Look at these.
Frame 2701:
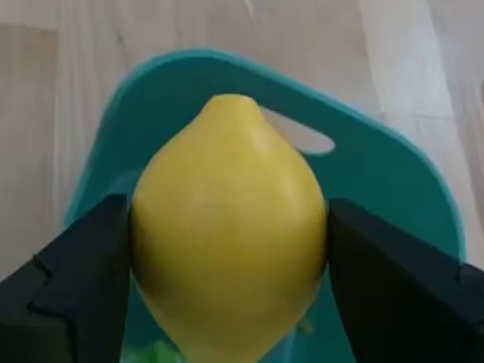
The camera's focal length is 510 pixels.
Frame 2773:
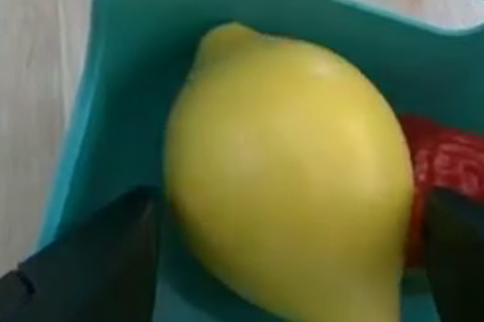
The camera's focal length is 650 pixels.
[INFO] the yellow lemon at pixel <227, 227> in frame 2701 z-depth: 9.2 centimeters.
